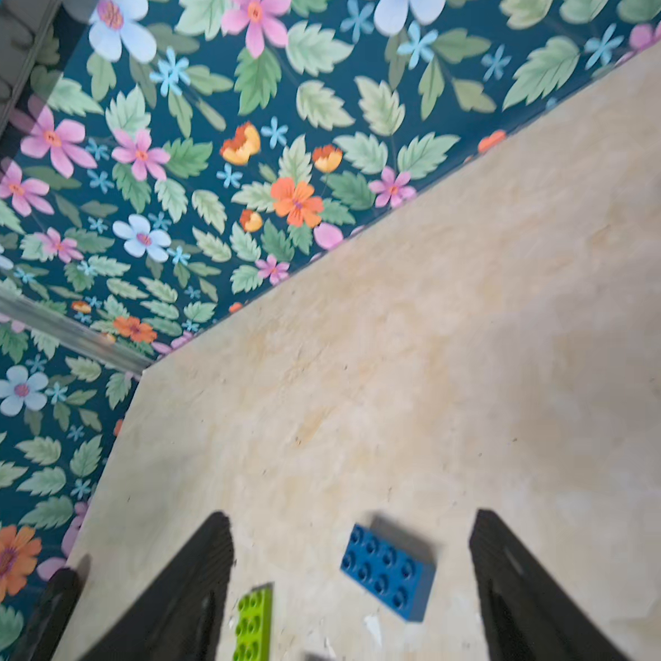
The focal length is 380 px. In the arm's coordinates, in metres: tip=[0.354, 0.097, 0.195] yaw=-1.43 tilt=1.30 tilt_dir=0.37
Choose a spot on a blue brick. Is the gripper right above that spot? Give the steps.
Blue brick: at (396, 578)
Spot straight below the gripper: (572, 619)
Gap right in the picture ≈ -0.094 m
Gap up in the picture ≈ 0.025 m
Picture right, in the arm's axes = (cos(yaw), sin(yaw)) = (cos(-1.43), sin(-1.43)) = (0.140, -0.990)
Picture up, in the arm's axes = (-sin(yaw), cos(yaw)) = (0.990, 0.140)
Move = gap right × picture right + gap up × picture up = -0.094 × (0.140, -0.990) + 0.025 × (0.990, 0.140) = (0.012, 0.097) m
New position = tip + move = (0.354, 0.097) + (0.012, 0.097) = (0.366, 0.194) m
Distance to move = √(0.012² + 0.097²) = 0.098 m
Lined up (within 0.02 m)? 0.098 ≥ 0.02, so no
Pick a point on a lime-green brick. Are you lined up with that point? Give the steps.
Lime-green brick: at (254, 606)
Spot straight below the gripper: (572, 619)
Gap right in the picture ≈ -0.246 m
Gap up in the picture ≈ 0.024 m
Picture right, in the arm's axes = (cos(yaw), sin(yaw)) = (cos(-1.43), sin(-1.43)) = (0.140, -0.990)
Picture up, in the arm's axes = (-sin(yaw), cos(yaw)) = (0.990, 0.140)
Move = gap right × picture right + gap up × picture up = -0.246 × (0.140, -0.990) + 0.024 × (0.990, 0.140) = (-0.011, 0.247) m
New position = tip + move = (0.354, 0.097) + (-0.011, 0.247) = (0.343, 0.344) m
Distance to move = √((-0.011)² + 0.247²) = 0.247 m
Lined up (within 0.02 m)? 0.247 ≥ 0.02, so no
